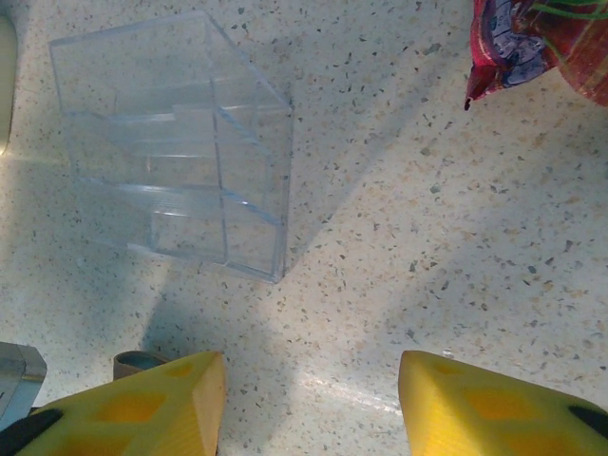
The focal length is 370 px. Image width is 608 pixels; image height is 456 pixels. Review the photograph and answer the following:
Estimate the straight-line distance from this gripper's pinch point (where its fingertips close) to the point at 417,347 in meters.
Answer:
0.097

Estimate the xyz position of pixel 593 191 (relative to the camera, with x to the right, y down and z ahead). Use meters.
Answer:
(0.109, -0.015, 0.139)

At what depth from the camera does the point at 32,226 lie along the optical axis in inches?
12.38

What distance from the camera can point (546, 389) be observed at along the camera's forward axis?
6.8 cm

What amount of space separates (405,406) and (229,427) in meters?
0.178

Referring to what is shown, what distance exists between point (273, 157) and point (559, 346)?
0.157 metres

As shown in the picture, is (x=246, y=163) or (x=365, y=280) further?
(x=246, y=163)

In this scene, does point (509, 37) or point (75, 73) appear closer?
point (509, 37)

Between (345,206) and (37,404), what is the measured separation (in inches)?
13.52

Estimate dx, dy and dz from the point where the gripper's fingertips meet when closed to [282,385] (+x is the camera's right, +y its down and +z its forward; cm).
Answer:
(-1.4, 5.2, 11.7)

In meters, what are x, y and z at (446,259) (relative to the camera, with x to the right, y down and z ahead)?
(0.063, 0.012, 0.165)

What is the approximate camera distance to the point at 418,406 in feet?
0.258

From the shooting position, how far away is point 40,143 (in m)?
0.300

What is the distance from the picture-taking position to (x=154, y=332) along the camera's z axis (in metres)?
0.254

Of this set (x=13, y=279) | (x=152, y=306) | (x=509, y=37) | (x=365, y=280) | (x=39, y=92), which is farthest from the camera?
(x=13, y=279)

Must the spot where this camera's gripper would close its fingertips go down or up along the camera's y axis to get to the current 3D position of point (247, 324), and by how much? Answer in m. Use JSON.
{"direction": "down", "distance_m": 0.020}

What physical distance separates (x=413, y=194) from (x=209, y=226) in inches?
4.78

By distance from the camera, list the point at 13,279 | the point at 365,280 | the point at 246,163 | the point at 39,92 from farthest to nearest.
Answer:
the point at 13,279
the point at 39,92
the point at 246,163
the point at 365,280

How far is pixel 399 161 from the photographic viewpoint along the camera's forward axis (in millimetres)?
171

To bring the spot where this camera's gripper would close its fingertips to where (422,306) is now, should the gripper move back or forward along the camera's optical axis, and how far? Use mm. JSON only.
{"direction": "forward", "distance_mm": 78}

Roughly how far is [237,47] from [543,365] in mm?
215

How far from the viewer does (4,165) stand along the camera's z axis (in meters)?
0.328

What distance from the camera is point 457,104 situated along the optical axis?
6.22 inches

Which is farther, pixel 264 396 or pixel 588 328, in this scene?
pixel 264 396

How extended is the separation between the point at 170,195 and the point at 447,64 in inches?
6.83

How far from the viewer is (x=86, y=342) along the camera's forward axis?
0.292 meters

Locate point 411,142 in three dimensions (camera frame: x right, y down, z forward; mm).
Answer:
(48, -40, 168)
